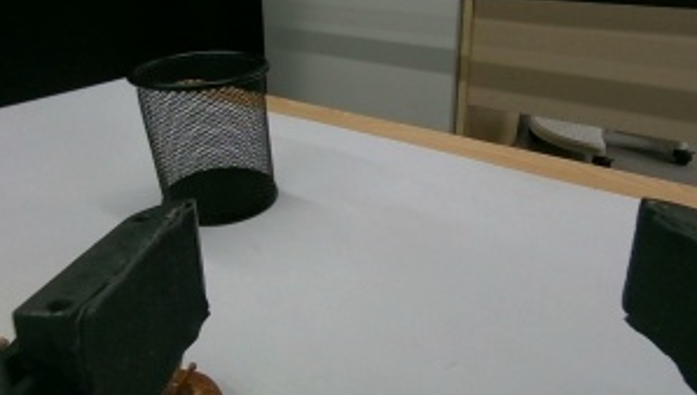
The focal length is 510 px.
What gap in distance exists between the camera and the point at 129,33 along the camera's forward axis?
1198 millimetres

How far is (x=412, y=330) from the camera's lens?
0.251 meters

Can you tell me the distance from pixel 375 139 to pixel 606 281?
0.845 ft

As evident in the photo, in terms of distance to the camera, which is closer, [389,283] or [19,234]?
[389,283]

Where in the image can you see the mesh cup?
(206, 136)

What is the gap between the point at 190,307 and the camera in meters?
0.092

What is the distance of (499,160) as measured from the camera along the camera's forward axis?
484 mm

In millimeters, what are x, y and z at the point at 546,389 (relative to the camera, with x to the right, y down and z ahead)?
(85, 83, 216)

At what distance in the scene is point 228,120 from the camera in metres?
0.321

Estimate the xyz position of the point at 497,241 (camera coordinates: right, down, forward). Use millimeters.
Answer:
(95, 28, 319)

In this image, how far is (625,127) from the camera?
131.5 cm

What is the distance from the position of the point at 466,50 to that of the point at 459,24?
0.263 ft

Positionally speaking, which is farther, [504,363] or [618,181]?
[618,181]

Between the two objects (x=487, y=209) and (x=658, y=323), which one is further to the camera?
(x=487, y=209)

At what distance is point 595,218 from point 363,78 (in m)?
1.431

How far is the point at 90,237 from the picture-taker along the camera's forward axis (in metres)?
0.335

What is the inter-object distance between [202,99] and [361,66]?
1441mm

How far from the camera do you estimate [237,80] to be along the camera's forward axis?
308 millimetres
